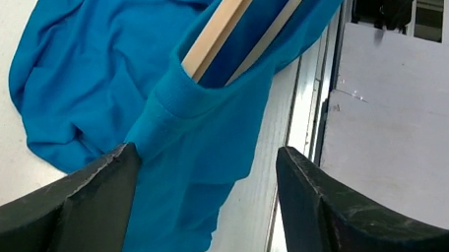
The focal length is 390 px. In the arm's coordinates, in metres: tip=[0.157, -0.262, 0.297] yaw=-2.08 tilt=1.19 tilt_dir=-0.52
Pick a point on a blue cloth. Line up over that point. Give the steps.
Blue cloth: pixel (108, 40)
Spot straight below the gripper: (212, 204)
Error right in the picture ≈ -0.124 m
Error up in the picture ≈ 0.189 m
Picture right, in the arm's axes = (cos(yaw), sin(yaw)) = (cos(-2.08), sin(-2.08)) = (-0.487, -0.873)
Picture up, in the arm's axes = (-sin(yaw), cos(yaw)) = (0.873, -0.487)
Move = error right · picture right + error up · picture up = -0.124 · (-0.487, -0.873) + 0.189 · (0.873, -0.487) = (0.225, 0.016) m
New position = tip + move = (0.157, -0.262) + (0.225, 0.016) = (0.382, -0.246) m
Distance to move = √(0.225² + 0.016²) = 0.226 m
Already lined up (within 0.02 m)? 0.226 ≥ 0.02, so no
